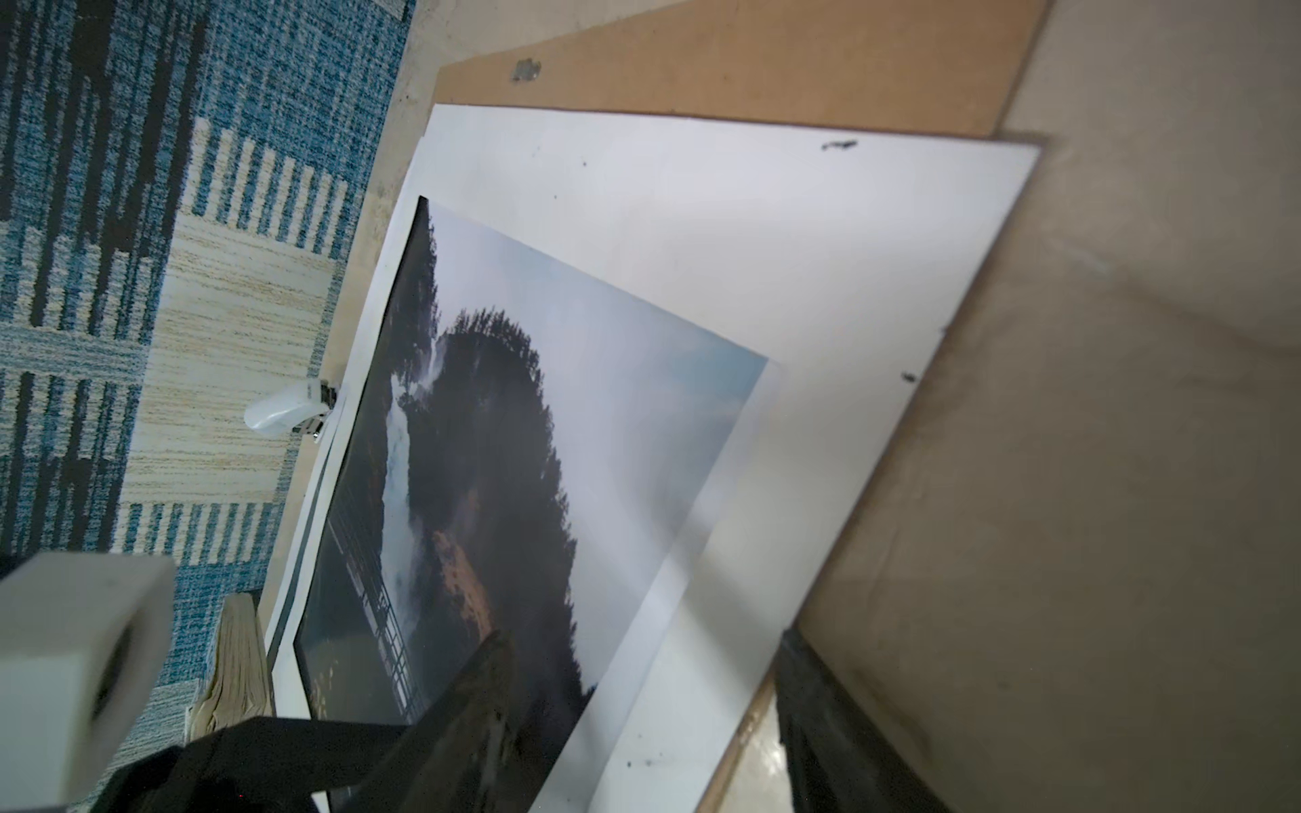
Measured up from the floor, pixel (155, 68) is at 12 cm.
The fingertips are 3 cm off the floor.
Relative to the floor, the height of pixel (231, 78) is 8 cm.
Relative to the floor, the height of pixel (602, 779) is 0 cm.
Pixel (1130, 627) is 0 cm above the floor.
